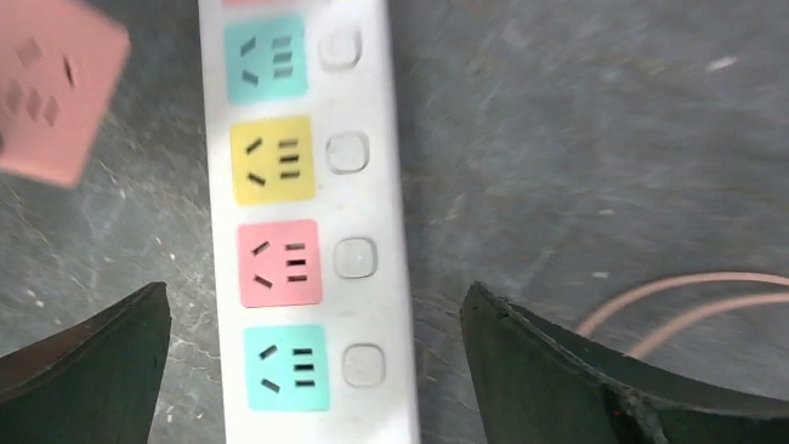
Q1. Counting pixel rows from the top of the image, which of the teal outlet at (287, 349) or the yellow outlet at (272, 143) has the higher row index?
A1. the teal outlet

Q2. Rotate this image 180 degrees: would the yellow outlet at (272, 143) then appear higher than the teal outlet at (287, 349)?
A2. no

